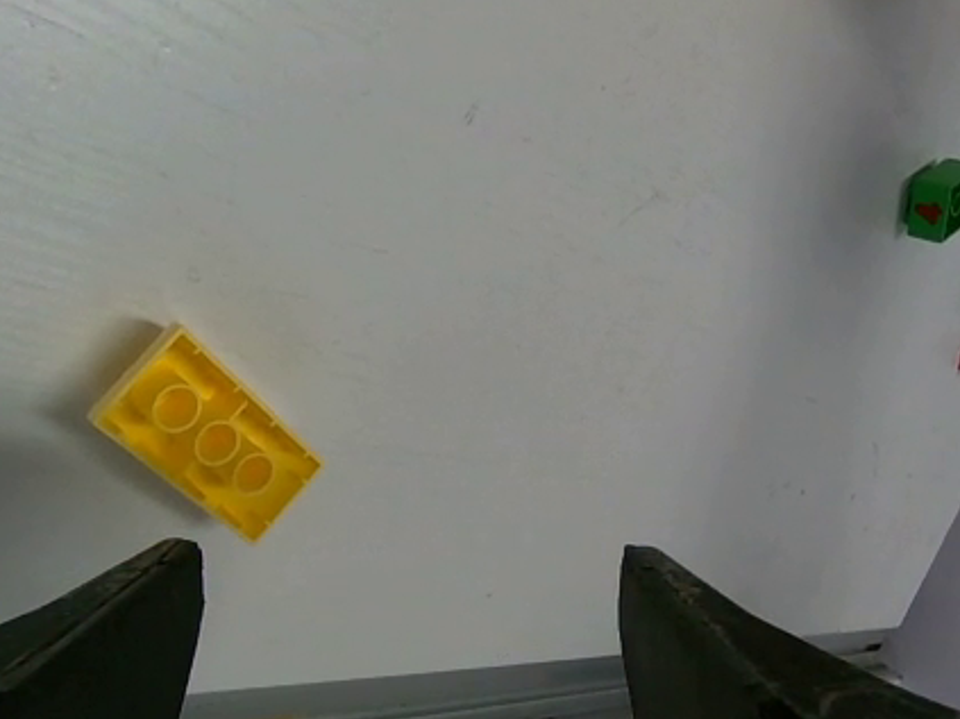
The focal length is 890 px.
Measured at the fingertips, my distance to the small yellow plastic brick seen at (205, 429) is 10 centimetres.
